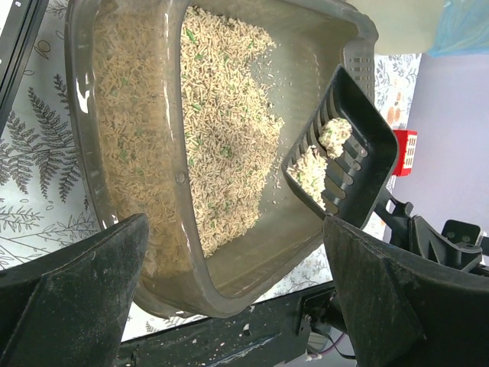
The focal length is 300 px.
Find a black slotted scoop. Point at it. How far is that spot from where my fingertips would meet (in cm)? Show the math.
Where the fingertips would meet: pixel (235, 222), depth ~ 14.9 cm
Black slotted scoop: pixel (357, 176), depth ~ 26.7 cm
Forward = object depth - fingertip depth = 26.7 - 14.9 = 11.8 cm
Right of the fingertips ~ 10.7 cm
Down from the fingertips ~ -2.7 cm
Straight-line distance = sqrt(forward**2 + right**2 + down**2) = sqrt(11.8**2 + 10.7**2 + (-2.7)**2) = 16.2 cm
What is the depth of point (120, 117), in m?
0.165
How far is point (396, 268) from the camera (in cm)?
8.2
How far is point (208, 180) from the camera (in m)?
0.299
